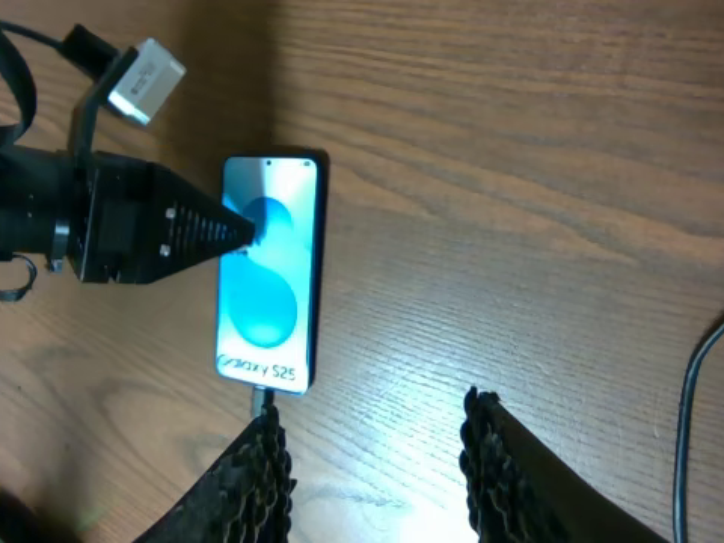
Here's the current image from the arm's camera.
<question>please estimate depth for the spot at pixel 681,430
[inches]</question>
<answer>9.4 inches</answer>
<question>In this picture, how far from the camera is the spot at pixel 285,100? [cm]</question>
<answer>32.5 centimeters</answer>
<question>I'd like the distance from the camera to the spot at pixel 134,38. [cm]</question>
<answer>38.1 centimeters</answer>
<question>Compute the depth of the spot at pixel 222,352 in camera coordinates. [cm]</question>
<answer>35.5 centimeters</answer>
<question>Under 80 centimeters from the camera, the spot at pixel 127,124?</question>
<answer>yes</answer>
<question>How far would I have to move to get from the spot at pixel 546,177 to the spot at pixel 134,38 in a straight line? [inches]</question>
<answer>13.0 inches</answer>
